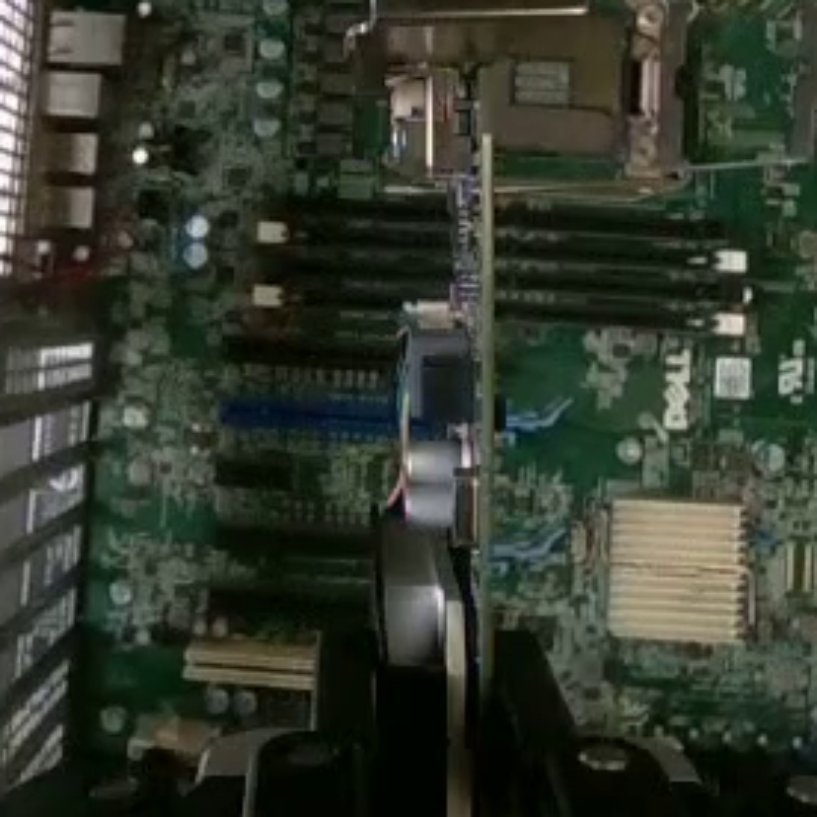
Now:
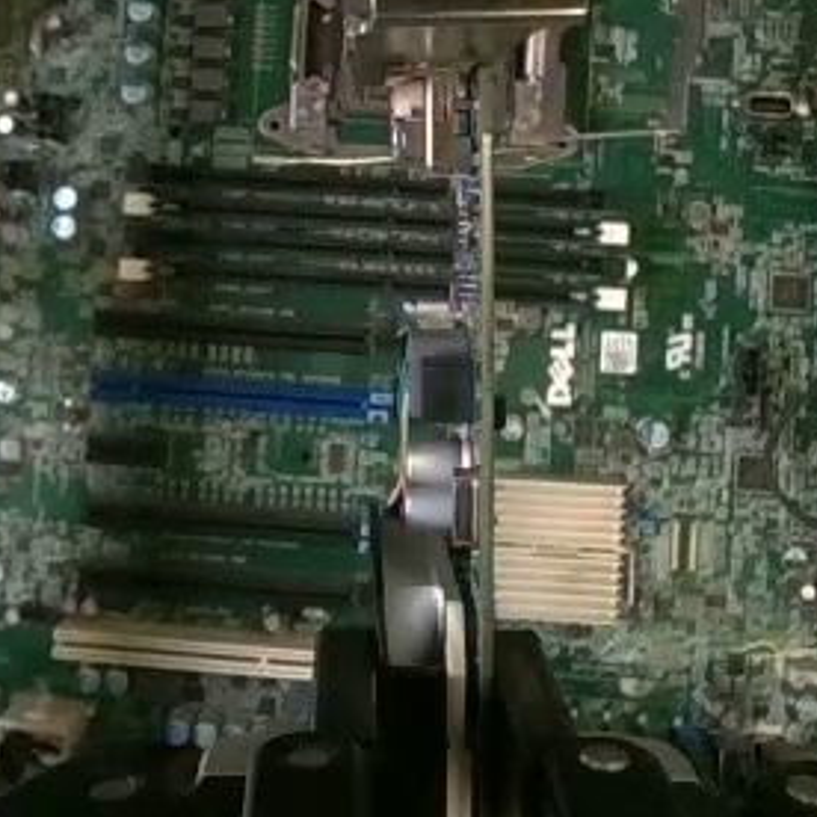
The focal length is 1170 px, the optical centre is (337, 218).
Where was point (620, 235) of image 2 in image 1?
[738, 263]
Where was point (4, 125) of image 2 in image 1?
[139, 157]
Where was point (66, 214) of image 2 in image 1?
[198, 243]
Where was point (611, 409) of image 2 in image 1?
[726, 433]
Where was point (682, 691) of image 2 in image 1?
[800, 711]
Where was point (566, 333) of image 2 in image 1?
[682, 358]
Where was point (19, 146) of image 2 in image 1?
[150, 178]
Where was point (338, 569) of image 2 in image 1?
hidden
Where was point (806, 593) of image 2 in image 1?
out of view
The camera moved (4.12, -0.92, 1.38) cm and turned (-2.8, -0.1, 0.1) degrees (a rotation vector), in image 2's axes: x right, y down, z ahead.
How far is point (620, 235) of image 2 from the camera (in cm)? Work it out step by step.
Match in image 1: (738, 263)
Lens distortion: small
Without the rotation = (738, 263) rotated by (2.8, 0.1, -0.1) degrees = (740, 205)
Disparity in x = 740 - 620 = 120 px
Pixels from centre = 740 - 337 = 403 px
Depth = (focal length · move right - pixels from centre · move ahead) / disparity = (1170 · 4.12 - 403 · 1.38) / 120 = (4820.4 - 556.14) / 120 = 4264.26 / 120 = 35.5 cm
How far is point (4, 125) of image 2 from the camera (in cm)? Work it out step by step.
Match in image 1: (139, 157)
Lens distortion: small
Without the rotation = (139, 157) rotated by (2.8, 0.1, -0.1) degrees = (140, 100)
Disparity in x = 140 - 4 = 136 px
Pixels from centre = 140 - 337 = -197 px
Depth = (focal length · move right - pixels from centre · move ahead) / disparity = (1170 · 4.12 - (-197) · 1.38) / 136 = (4820.4 - (-271.86)) / 136 = 5092.26 / 136 = 37.4 cm
